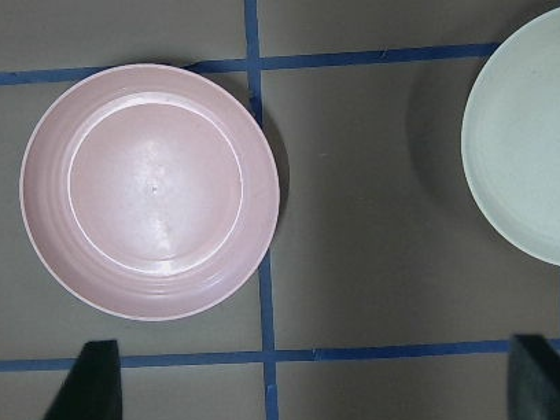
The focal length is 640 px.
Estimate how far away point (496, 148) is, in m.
0.49
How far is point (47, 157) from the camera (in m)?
0.51
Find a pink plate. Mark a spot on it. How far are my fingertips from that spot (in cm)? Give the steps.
Where the fingertips would meet: pixel (309, 351), depth ≈ 16.0 cm
Pink plate: pixel (151, 190), depth ≈ 51.4 cm
Forward = object depth - fingertip depth = 51.4 - 16.0 = 35.4 cm
Right of the fingertips ≈ -10.0 cm
Down from the fingertips ≈ -0.4 cm
Total distance = √(forward² + right² + down²) = √(35.4² + (-10.0)² + (-0.4)²) = 36.8 cm
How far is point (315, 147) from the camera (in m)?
0.51
